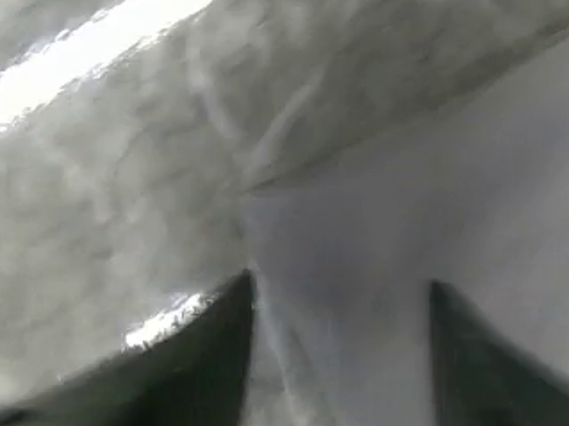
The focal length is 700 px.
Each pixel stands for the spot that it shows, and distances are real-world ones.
Q: Please estimate how far the spot at pixel 437,193 lies from the spot at pixel 298,414.
A: about 6.9cm
Q: What's the range from the camera to the spot at pixel 486,47?
A: about 15.6cm
Q: the depth at the spot at pixel 332,309?
A: about 17.6cm
Q: the depth at the spot at pixel 420,348?
A: about 17.9cm
Q: How far into the scene is the spot at pixel 437,193, counting from the camera?
A: about 16.6cm
